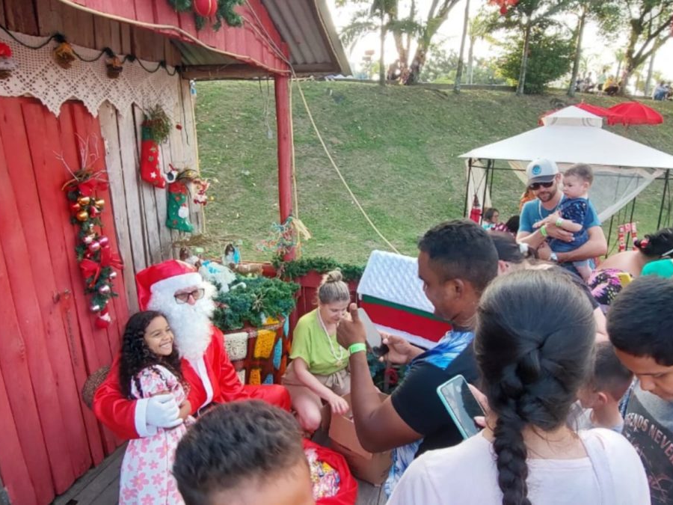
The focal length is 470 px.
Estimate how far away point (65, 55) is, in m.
2.639
